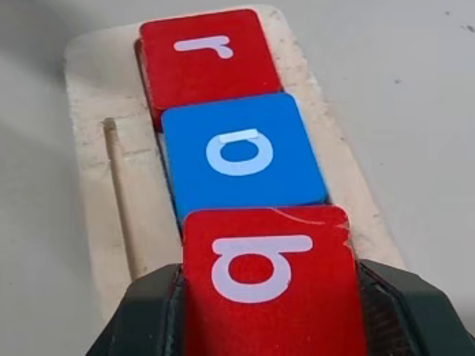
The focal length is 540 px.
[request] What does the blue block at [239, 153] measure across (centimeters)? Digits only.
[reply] 2.9
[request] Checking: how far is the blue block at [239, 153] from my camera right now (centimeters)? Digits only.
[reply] 11.0
